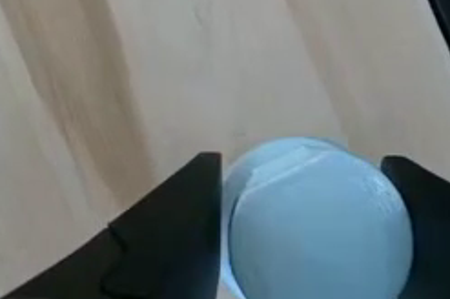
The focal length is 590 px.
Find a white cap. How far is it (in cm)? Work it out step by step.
Location: (314, 236)
Endpoints: (221, 237), (412, 237)
Size in pixels = 412 - 221 = 191 px
Real size ≈ 2.9 cm
Depth = focal length * real size / size in pixels = 590 * 2.9 / 191 = 9.0 cm
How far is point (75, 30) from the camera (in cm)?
17.3
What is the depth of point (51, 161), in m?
0.168
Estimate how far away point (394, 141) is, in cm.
20.2
